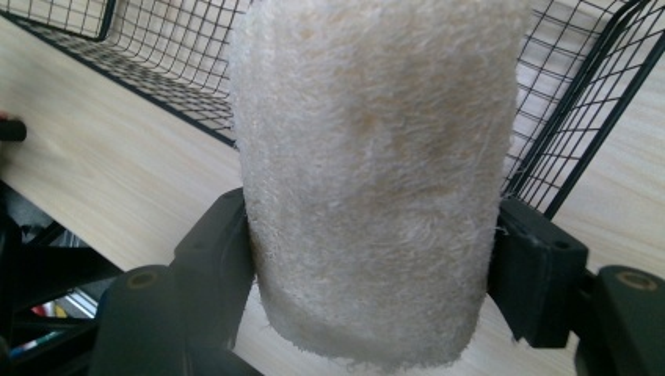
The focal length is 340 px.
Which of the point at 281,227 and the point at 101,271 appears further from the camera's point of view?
the point at 101,271

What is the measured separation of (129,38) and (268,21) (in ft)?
1.05

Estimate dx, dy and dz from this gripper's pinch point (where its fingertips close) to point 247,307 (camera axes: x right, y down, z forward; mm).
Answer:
(-81, 96, 176)

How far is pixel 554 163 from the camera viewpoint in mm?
199

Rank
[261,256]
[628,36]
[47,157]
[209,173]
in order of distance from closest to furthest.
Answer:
[261,256]
[628,36]
[209,173]
[47,157]

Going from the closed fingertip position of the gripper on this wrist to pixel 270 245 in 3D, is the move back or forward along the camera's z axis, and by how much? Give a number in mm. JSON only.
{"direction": "back", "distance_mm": 36}

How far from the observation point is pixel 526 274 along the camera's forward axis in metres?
0.07

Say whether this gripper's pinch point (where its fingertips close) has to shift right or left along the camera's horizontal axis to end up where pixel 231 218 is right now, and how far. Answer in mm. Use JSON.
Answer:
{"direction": "left", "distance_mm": 33}

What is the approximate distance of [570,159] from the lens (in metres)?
0.19

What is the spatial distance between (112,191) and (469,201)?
14.00 inches

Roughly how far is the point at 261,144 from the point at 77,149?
0.36 metres

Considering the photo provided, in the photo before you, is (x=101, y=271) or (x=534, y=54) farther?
(x=101, y=271)

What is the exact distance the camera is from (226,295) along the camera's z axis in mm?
72

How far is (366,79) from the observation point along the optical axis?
53mm

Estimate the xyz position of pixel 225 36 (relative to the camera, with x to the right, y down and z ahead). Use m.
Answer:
(-0.084, -0.119, 0.267)

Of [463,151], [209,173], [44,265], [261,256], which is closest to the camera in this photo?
[463,151]

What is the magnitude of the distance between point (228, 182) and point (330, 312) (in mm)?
223

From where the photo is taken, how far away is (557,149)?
199 mm

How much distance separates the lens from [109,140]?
32.3cm

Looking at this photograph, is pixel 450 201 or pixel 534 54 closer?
pixel 450 201

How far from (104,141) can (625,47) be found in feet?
1.32

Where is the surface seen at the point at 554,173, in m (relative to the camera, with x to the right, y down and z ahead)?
(0.132, -0.009, 0.200)

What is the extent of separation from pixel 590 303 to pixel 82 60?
27.0 cm

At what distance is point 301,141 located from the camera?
0.198 ft

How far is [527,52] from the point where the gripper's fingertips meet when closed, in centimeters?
16.1

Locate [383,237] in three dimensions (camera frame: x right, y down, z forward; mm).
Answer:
(10, 10, 66)

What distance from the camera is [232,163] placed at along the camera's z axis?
0.28 meters
